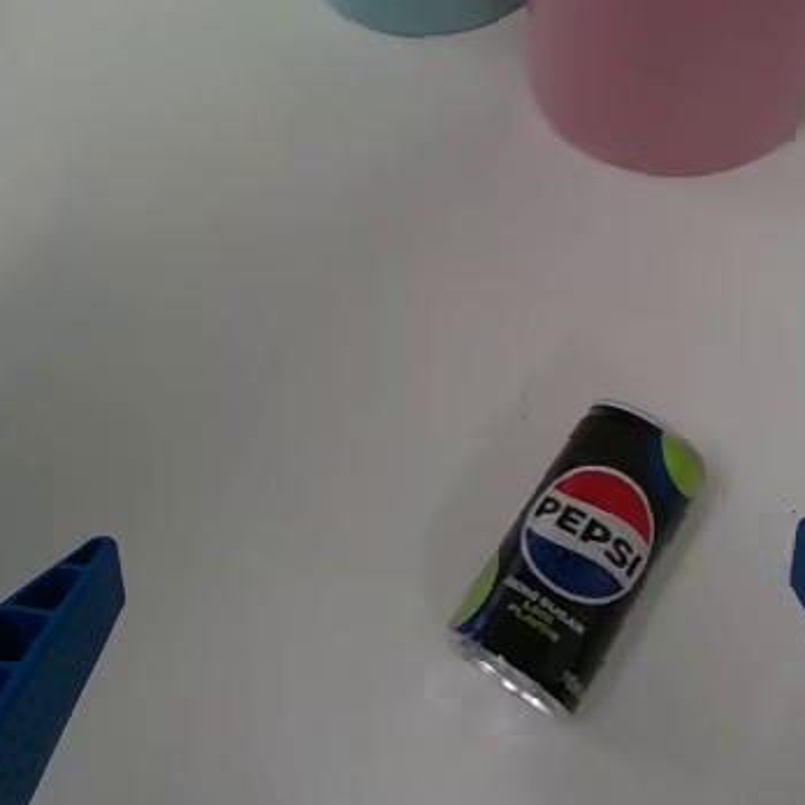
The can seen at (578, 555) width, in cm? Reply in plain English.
A gripper closing on the can seen at (578, 555) needs an opening of about 4.9 cm.
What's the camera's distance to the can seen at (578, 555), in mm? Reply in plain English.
The z-distance from the camera to the can seen at (578, 555) is 312 mm.
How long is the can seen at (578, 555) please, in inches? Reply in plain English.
The actual length of the can seen at (578, 555) is close to 4.1 in.
